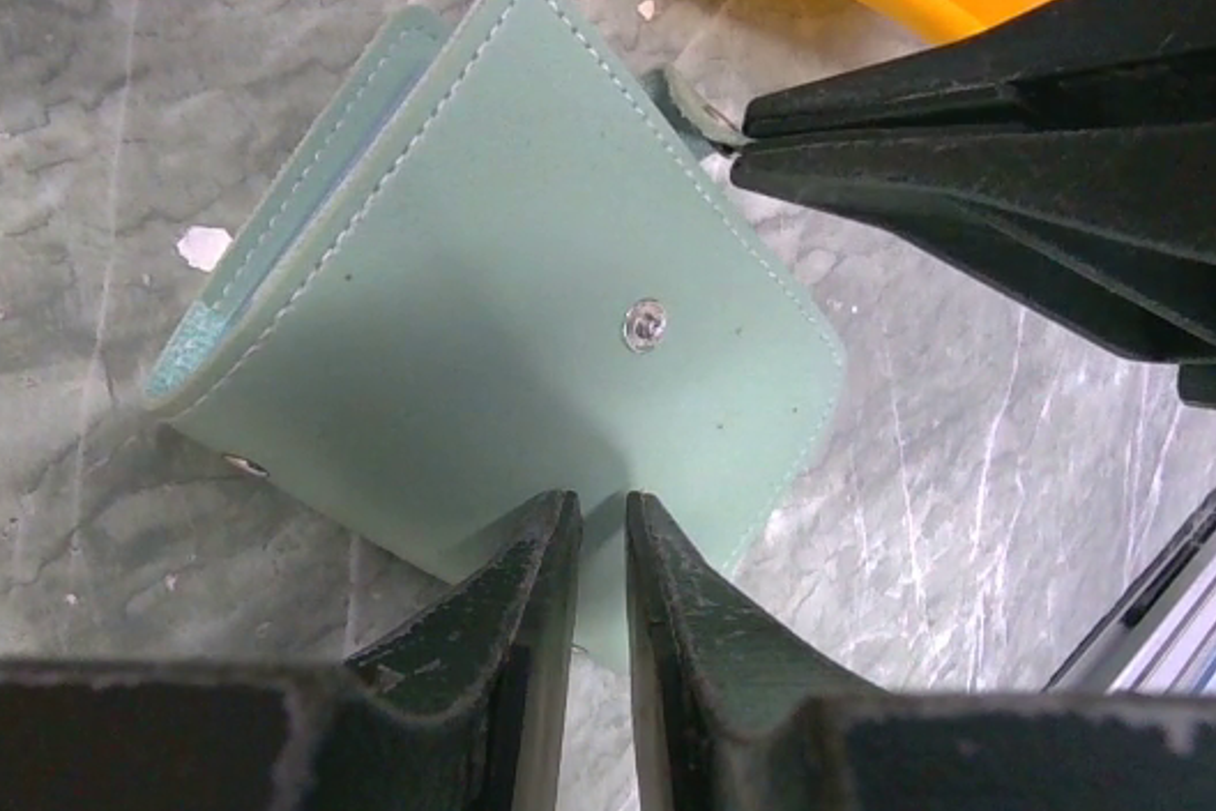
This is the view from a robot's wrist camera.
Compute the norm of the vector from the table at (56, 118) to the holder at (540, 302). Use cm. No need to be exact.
7
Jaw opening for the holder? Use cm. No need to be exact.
11
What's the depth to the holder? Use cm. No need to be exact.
13
